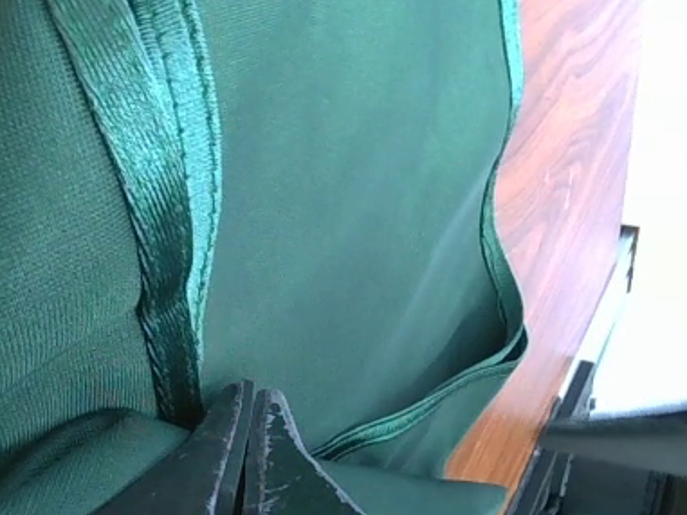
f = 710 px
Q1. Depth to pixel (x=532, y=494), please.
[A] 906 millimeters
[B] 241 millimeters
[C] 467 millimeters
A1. C

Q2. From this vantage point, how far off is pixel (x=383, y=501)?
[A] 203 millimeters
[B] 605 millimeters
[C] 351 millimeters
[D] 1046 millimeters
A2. A

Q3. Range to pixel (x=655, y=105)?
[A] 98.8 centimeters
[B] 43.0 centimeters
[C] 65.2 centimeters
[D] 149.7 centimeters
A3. C

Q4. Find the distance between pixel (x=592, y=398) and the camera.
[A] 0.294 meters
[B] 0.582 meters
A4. B

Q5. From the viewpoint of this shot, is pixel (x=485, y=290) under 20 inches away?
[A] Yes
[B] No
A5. A

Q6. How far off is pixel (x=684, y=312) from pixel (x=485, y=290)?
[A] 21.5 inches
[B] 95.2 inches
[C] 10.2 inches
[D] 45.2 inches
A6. A

